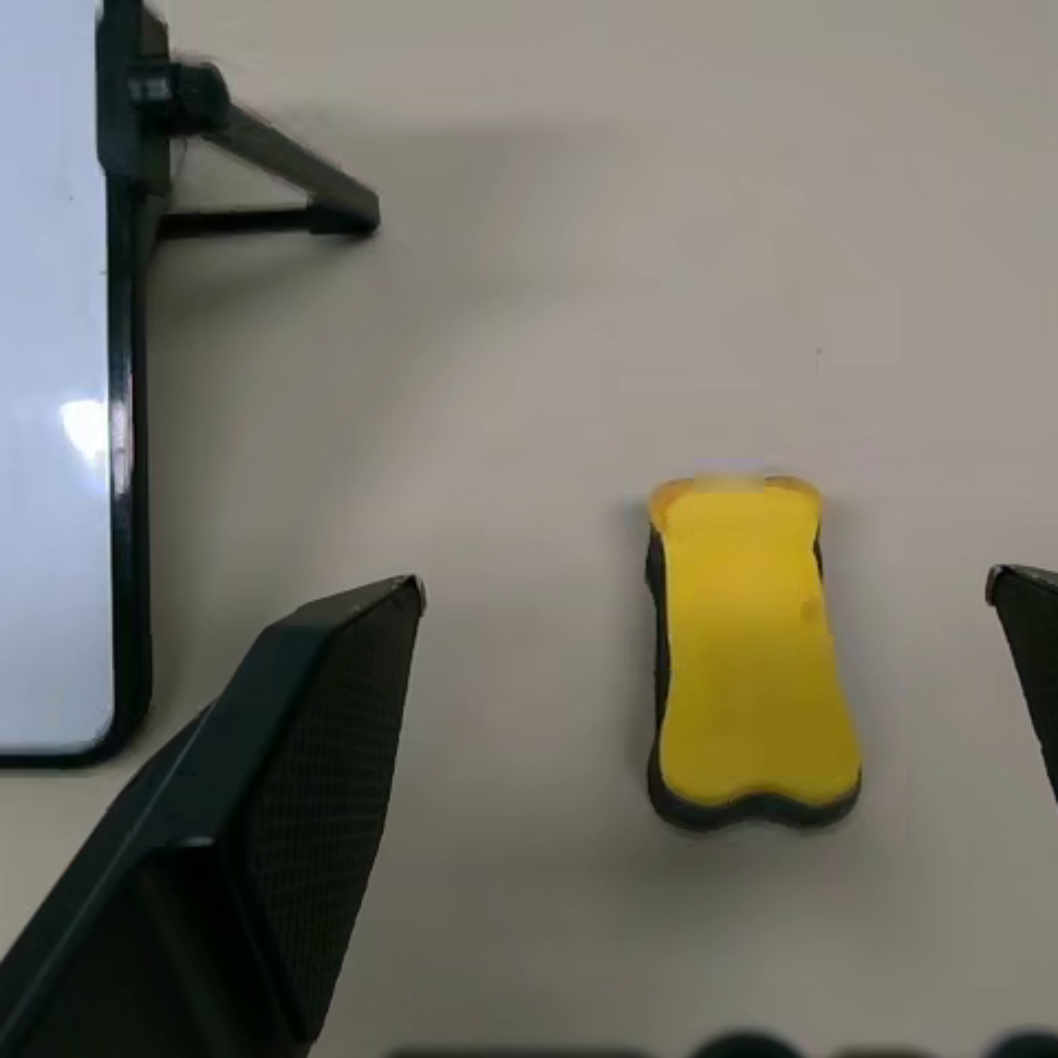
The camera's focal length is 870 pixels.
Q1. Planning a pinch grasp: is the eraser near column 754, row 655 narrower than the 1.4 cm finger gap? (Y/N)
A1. N

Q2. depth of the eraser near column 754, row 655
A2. 16.3 cm

